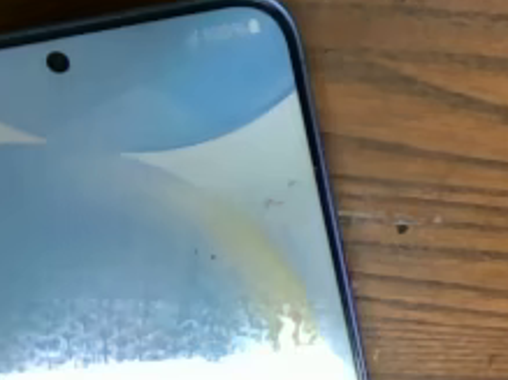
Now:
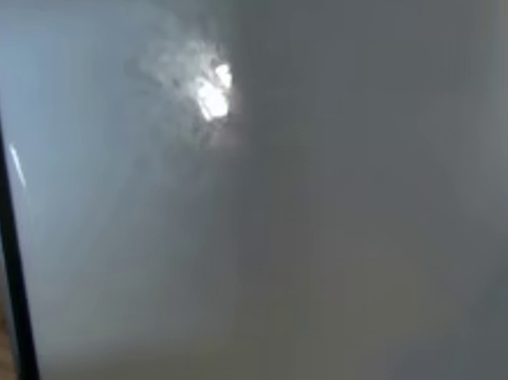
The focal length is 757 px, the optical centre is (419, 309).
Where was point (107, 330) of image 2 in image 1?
out of view
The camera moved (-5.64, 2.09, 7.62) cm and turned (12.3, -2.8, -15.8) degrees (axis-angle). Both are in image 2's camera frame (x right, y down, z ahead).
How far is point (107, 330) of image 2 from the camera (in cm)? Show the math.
Same point in image 1: out of view, so can't triangulate
Depth by eye ≈ 6.8 cm
